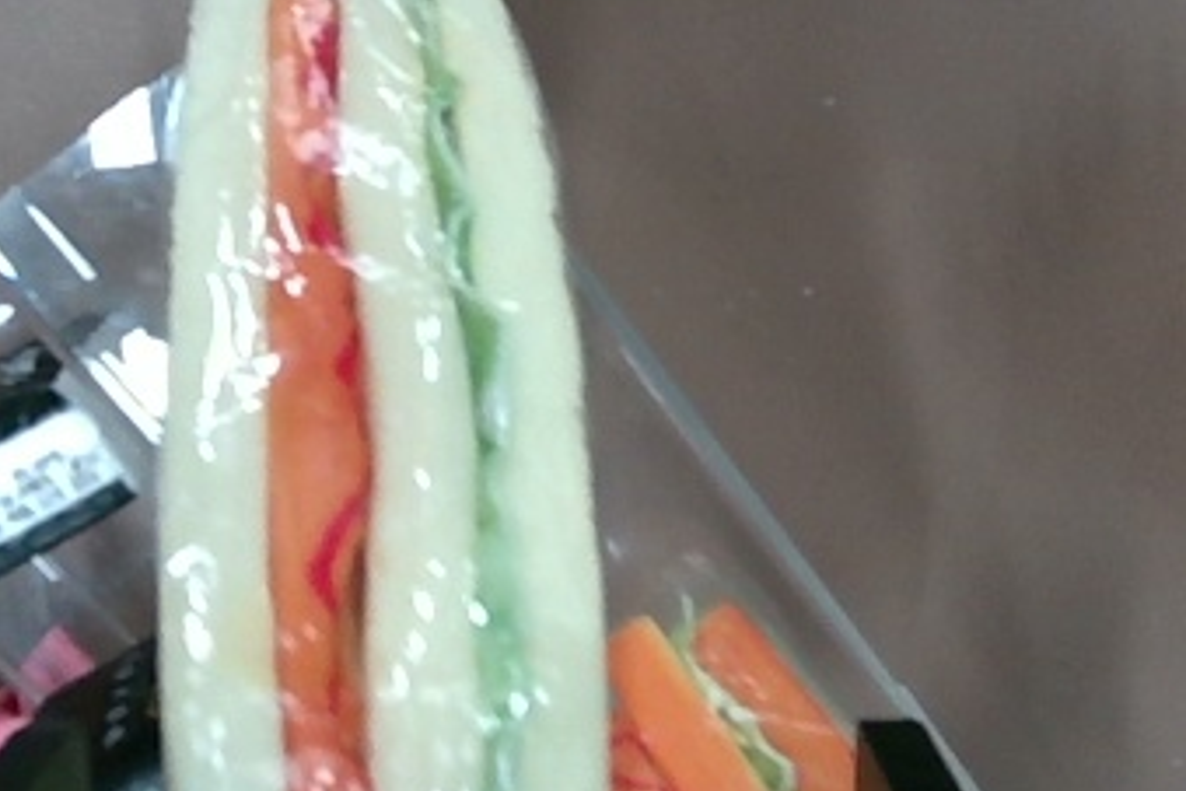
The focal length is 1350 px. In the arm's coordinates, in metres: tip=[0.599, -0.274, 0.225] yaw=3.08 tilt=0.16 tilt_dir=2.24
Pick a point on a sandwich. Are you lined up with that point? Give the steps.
Sandwich: at (372, 523)
Going straight down, the gripper lands at: (483, 738)
Error right in the picture ≈ -0.012 m
Error up in the picture ≈ 0.024 m
Picture right, in the arm's axes = (cos(yaw), sin(yaw)) = (cos(3.08), sin(3.08)) = (-0.998, 0.062)
Picture up, in the arm's axes = (-sin(yaw), cos(yaw)) = (-0.062, -0.998)
Move = error right × picture right + error up × picture up = -0.012 × (-0.998, 0.062) + 0.024 × (-0.062, -0.998) = (0.010, -0.025) m
Goal = tip + move = (0.599, -0.274) + (0.010, -0.025) = (0.609, -0.299) m
Length of the move = √(0.010² + (-0.025)²) = 0.027 m
Lined up (within 0.02 m)? 0.027 ≥ 0.02, so no
